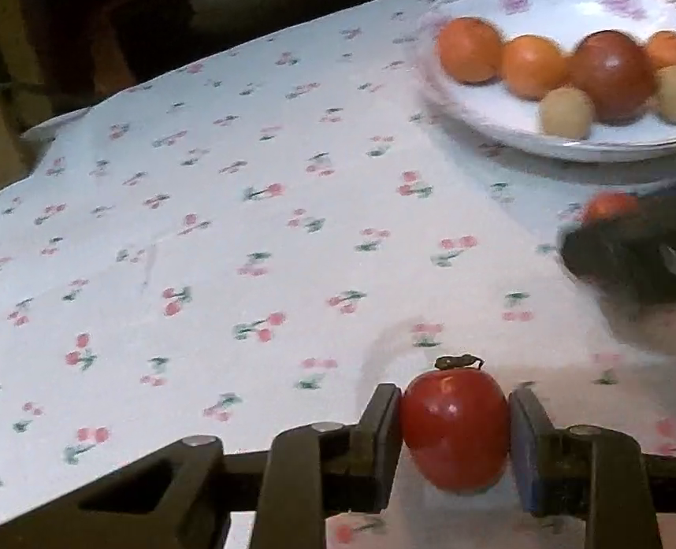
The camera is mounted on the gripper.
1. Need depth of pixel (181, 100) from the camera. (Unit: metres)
0.342 metres
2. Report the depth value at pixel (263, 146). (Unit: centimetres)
29.1 centimetres
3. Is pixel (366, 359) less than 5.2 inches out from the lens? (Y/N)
N
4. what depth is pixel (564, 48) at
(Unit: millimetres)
299 millimetres
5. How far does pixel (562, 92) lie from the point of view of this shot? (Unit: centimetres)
23.5 centimetres
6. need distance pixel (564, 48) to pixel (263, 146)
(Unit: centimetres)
17.7 centimetres
